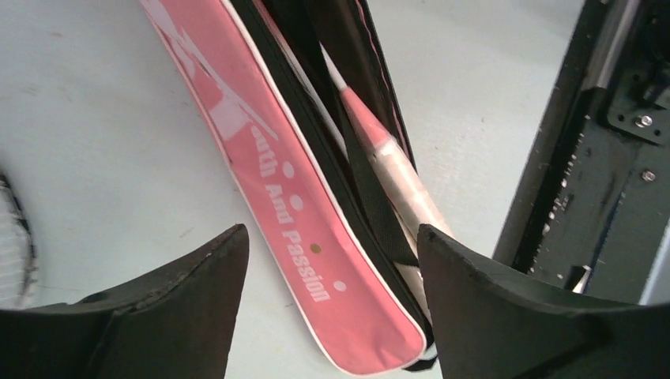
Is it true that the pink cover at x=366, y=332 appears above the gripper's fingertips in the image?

no

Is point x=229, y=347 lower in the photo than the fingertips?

yes

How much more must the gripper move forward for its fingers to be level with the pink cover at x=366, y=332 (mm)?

7 millimetres

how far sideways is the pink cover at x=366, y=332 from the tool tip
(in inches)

1.0 inches to the right

